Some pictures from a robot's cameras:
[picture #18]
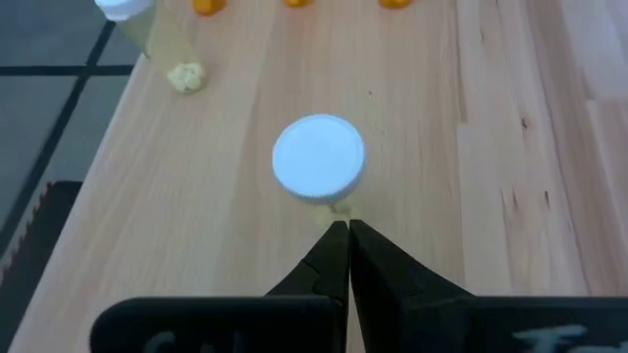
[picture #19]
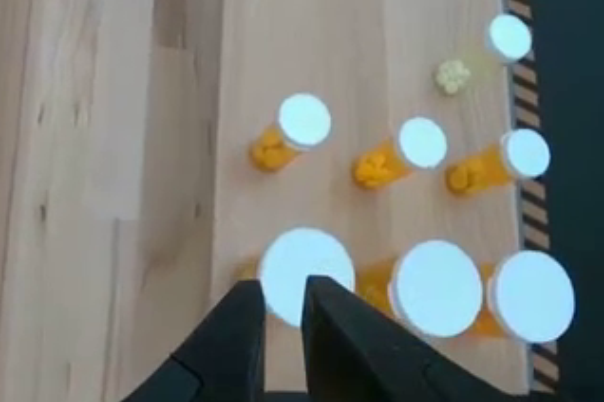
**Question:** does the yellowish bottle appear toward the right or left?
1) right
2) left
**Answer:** 1) right

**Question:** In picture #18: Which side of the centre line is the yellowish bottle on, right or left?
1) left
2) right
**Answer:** 1) left

